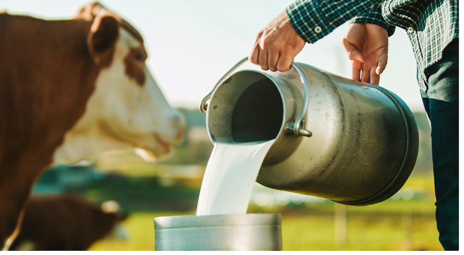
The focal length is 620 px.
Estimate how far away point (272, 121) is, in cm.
138.9
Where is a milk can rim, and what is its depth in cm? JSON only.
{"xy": [217, 220], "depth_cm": 100.2}
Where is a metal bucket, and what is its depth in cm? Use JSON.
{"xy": [317, 130], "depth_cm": 120.1}
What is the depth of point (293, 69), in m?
1.27
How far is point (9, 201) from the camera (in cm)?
214.9
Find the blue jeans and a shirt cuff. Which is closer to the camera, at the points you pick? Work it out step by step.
Blue jeans: at (444, 142), depth ≈ 115.9 cm
Shirt cuff: at (374, 20), depth ≈ 149.2 cm
Depths: 115.9 < 149.2
Closer to the camera: blue jeans
